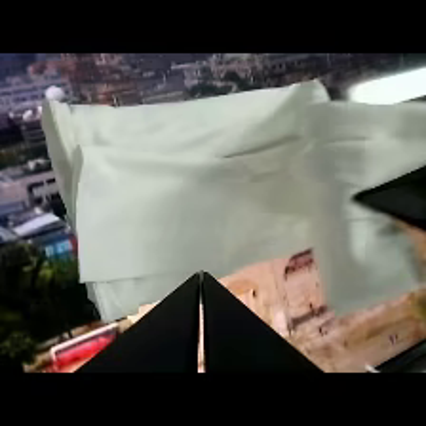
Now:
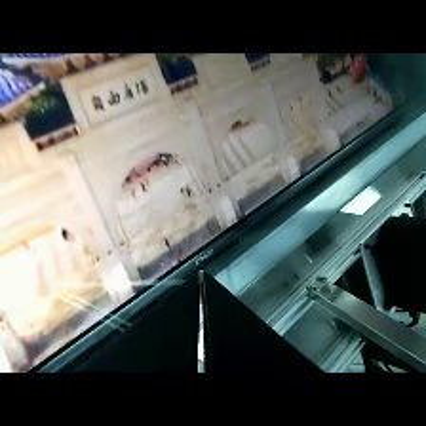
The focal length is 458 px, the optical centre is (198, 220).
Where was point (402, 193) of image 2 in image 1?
out of view
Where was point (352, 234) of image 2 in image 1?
out of view
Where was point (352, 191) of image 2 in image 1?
out of view
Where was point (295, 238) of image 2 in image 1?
out of view
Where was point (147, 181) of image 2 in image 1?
[310, 324]
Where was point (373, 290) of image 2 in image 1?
out of view
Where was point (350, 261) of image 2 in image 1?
out of view
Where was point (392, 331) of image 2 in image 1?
out of view
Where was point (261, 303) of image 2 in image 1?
out of view
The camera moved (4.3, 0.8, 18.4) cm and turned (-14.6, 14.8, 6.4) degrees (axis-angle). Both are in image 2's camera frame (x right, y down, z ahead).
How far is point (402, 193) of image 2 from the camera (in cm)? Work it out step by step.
Match in image 1: out of view, so can't triangulate
Estimated depth ~ 74.0 cm
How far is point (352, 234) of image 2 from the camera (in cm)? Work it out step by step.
Match in image 1: out of view, so can't triangulate
Estimated depth ~ 66.5 cm
